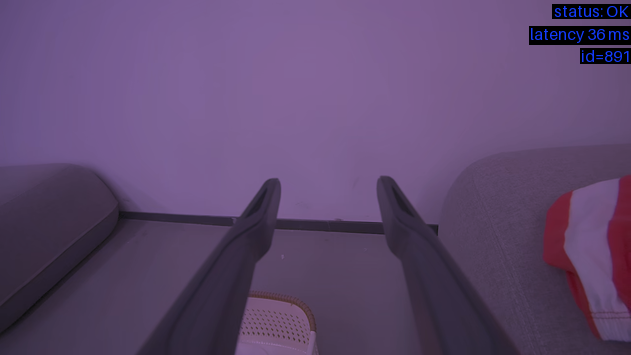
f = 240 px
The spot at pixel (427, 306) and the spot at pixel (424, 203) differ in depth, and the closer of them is the spot at pixel (427, 306).
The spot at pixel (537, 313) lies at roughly 198 millimetres from the camera.
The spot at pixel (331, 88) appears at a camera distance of 515 millimetres.
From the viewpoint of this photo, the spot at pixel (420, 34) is 417 millimetres away.
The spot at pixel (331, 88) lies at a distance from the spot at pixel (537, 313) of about 465 millimetres.
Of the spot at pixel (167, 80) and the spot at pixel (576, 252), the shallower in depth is the spot at pixel (576, 252).
